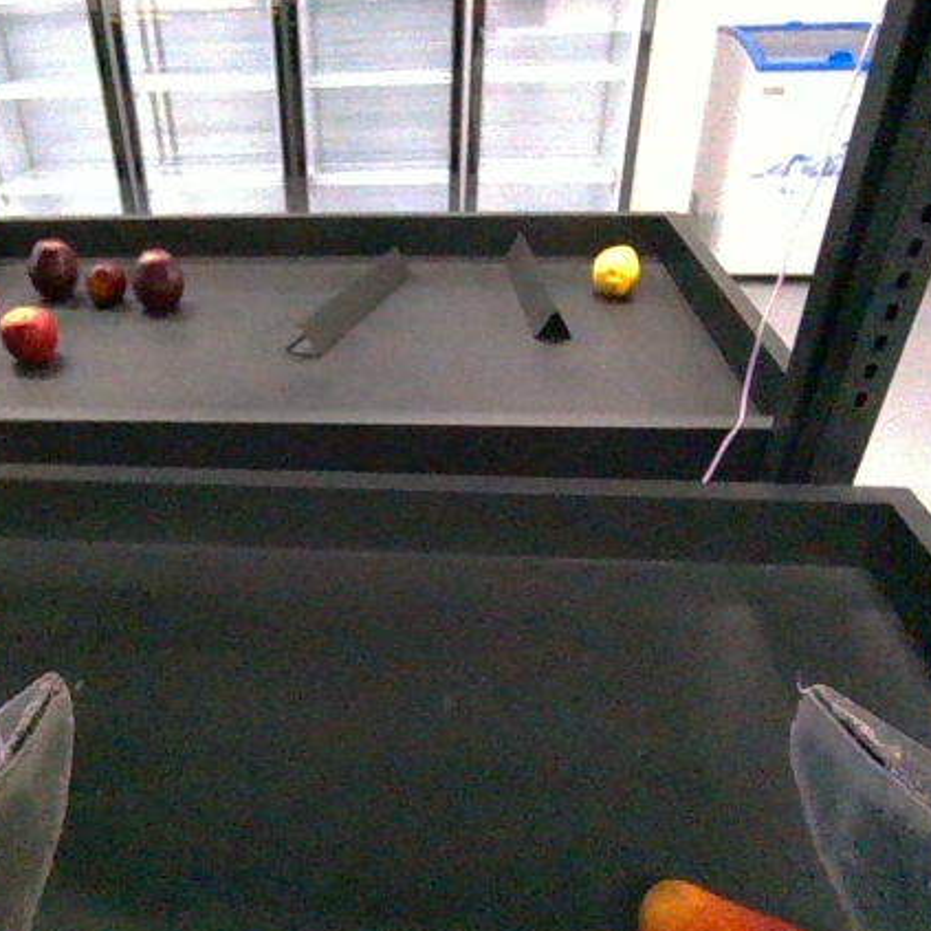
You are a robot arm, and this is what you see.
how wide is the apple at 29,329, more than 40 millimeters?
yes
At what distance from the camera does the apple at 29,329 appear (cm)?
115.1 centimeters
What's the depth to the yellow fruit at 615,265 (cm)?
130.6 centimeters
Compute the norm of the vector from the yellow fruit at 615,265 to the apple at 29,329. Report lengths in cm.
84.1 centimeters
